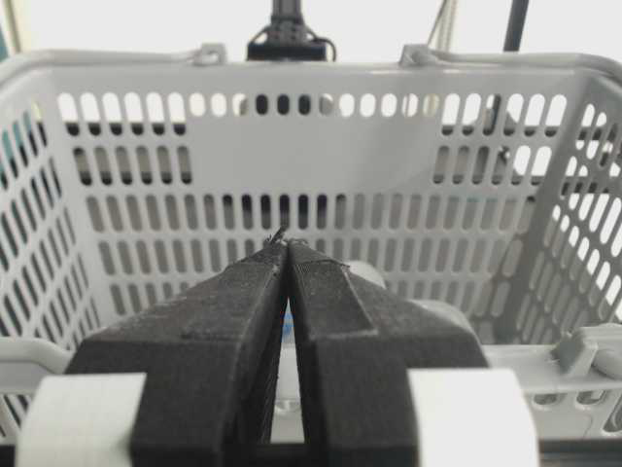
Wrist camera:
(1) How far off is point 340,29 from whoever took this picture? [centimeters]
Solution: 96.5 centimeters
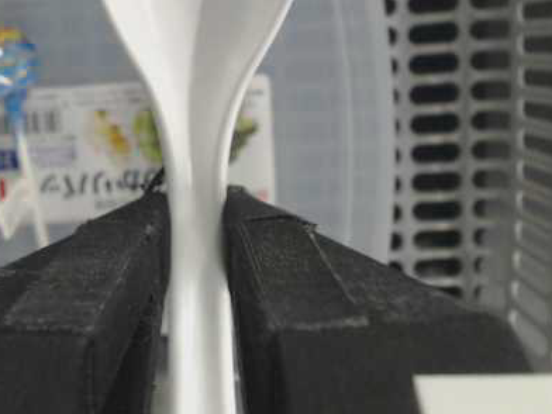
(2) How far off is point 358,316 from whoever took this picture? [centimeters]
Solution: 9.8 centimeters
